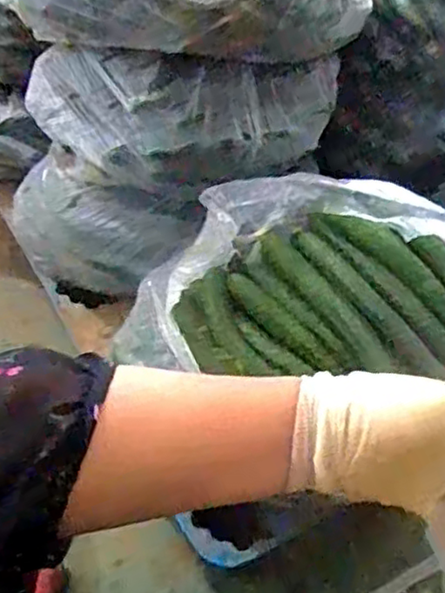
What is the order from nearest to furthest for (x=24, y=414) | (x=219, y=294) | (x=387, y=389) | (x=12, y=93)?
(x=24, y=414) → (x=387, y=389) → (x=219, y=294) → (x=12, y=93)

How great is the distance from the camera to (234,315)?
2.884 feet

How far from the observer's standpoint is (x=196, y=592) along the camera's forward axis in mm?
907

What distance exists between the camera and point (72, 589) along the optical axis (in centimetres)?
92.9

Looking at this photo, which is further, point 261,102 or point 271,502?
point 261,102

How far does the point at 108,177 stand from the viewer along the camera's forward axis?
3.109ft

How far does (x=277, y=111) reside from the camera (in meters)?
0.948

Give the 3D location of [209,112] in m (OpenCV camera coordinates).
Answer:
(-0.017, -0.249, 0.890)

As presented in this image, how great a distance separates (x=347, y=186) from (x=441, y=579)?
0.480 metres

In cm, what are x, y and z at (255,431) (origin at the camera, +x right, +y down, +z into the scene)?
(1.7, 6.8, 33.7)

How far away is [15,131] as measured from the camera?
3.926 feet

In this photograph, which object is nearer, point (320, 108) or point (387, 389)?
point (387, 389)

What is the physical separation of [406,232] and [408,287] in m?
0.071

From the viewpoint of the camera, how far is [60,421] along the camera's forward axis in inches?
12.34

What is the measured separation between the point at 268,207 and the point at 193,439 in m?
0.559

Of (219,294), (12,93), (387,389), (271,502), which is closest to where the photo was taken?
(387,389)

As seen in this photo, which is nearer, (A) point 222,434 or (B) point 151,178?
(A) point 222,434

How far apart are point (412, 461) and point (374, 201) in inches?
21.97

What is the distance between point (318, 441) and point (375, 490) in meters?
0.048

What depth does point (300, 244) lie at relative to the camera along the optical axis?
0.863 m

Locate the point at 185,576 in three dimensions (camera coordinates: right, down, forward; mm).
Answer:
(-49, 379, 921)

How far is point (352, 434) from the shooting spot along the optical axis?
0.339m

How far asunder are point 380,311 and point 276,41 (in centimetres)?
38.6
